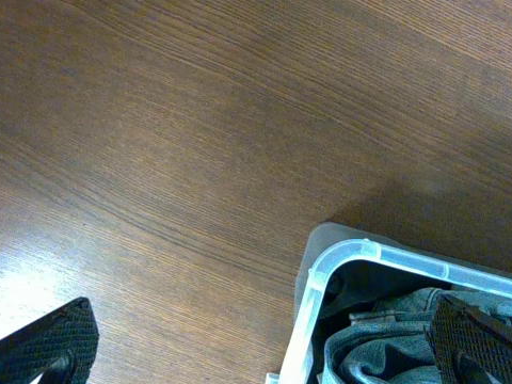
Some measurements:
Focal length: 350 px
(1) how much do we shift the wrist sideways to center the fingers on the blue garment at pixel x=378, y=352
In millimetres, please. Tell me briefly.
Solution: Just about 68mm right.
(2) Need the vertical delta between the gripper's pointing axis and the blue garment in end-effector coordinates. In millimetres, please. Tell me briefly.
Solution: A correction of 108mm down.
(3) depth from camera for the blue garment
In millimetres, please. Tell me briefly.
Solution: Close to 210mm.
